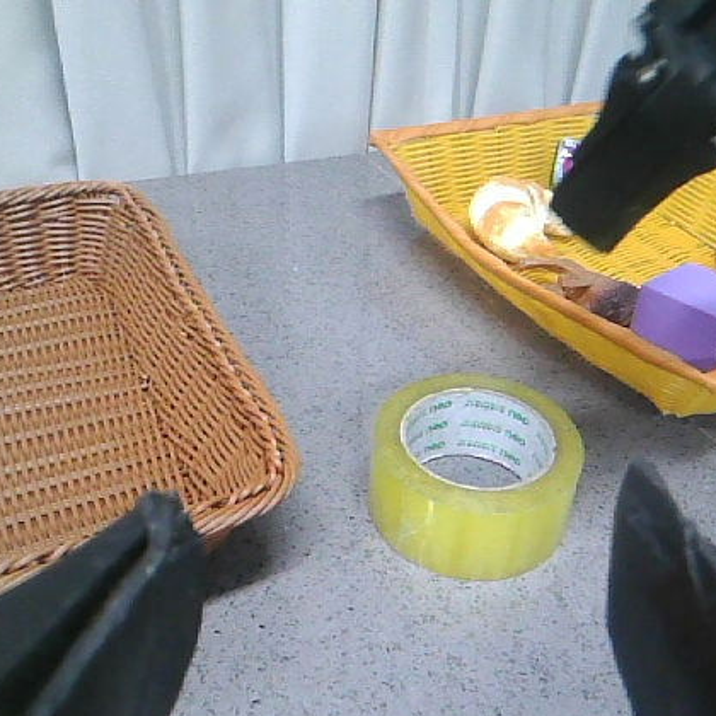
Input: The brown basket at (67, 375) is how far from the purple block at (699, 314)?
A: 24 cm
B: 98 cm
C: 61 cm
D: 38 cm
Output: D
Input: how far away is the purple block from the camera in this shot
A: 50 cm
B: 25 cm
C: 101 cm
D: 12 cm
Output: A
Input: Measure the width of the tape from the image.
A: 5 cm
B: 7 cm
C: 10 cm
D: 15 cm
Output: C
